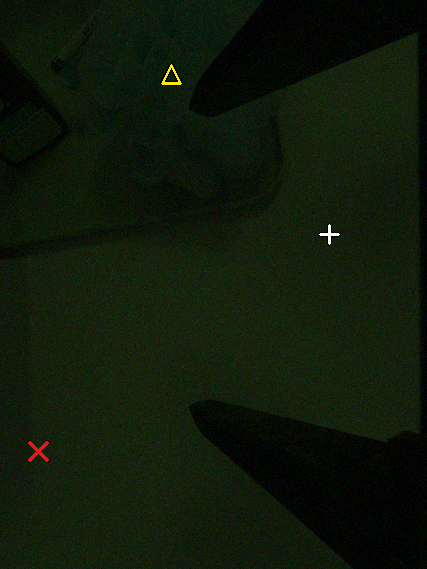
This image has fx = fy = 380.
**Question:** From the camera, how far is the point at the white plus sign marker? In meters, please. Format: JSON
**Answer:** {"answer_m": 0.287}

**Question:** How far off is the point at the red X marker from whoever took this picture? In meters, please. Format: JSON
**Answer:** {"answer_m": 0.292}

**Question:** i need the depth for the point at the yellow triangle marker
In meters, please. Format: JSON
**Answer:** {"answer_m": 0.214}

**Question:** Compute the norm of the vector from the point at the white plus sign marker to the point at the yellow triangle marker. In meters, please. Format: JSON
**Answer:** {"answer_m": 0.154}

